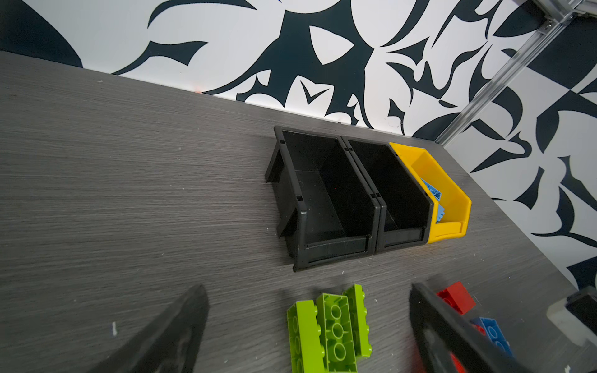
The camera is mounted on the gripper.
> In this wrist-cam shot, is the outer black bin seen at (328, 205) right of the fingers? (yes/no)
Yes.
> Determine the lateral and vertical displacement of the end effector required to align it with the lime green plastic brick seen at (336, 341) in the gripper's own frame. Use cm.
3.3 centimeters to the right, then 14.3 centimeters down.
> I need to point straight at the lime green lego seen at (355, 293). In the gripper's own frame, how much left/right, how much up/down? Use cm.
5.9 centimeters to the right, then 12.8 centimeters down.
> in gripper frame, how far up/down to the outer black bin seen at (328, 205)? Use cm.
10.9 centimeters down.
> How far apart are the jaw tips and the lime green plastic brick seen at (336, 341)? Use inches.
Roughly 6.2 inches.
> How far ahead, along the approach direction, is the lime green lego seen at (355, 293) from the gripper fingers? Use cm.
Roughly 9.5 centimeters.
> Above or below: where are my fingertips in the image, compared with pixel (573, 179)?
Below.
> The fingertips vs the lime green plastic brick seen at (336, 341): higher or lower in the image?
Higher.
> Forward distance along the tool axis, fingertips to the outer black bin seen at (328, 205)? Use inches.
Roughly 9.3 inches.
